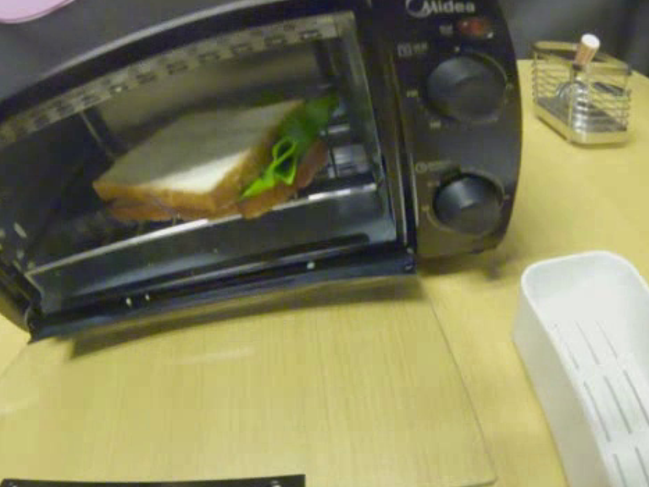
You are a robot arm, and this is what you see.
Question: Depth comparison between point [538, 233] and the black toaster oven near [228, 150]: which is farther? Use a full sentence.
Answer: Depth comparison of point [538, 233] and the black toaster oven near [228, 150]: the farther is point [538, 233].

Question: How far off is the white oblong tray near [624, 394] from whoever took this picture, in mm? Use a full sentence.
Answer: The white oblong tray near [624, 394] sits 201 mm from the camera.

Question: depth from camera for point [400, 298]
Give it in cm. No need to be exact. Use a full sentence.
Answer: The z-distance from the camera to point [400, 298] is 29 cm.

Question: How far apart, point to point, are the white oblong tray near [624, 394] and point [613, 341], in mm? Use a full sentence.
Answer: The 3D distance between the white oblong tray near [624, 394] and point [613, 341] comes to 39 mm.

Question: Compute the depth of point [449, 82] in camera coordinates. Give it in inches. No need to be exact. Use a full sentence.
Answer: Seen from the camera, point [449, 82] lies at a depth of 8 in.

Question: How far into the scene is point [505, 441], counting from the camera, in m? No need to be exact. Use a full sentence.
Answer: The estimated depth of point [505, 441] from the camera is 0.19 m.

